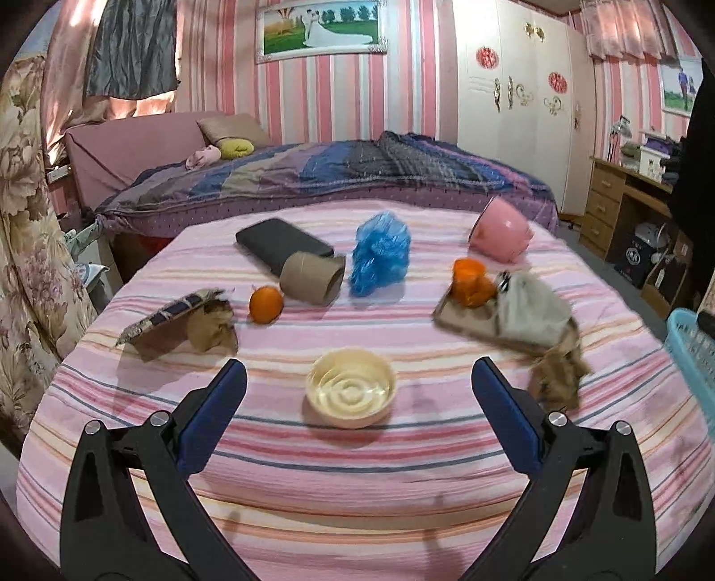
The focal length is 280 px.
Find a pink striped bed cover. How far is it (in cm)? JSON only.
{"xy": [357, 455], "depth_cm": 14.2}
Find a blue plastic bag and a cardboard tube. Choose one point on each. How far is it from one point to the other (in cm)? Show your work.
Blue plastic bag: at (380, 254), depth ≈ 27.6 cm
Cardboard tube: at (312, 277), depth ≈ 26.3 cm
Offset in the image plane ≈ 6.9 cm
Depth offset = 27.6 - 26.3 = 1.3 cm
Total distance = sqrt(offset in the image plane^2 + depth offset^2) = sqrt(6.9^2 + 1.3^2) = 7.0 cm
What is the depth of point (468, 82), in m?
1.657
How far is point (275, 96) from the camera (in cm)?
227.2
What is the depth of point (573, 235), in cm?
185.3
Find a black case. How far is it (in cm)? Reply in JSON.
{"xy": [281, 243], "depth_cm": 35.5}
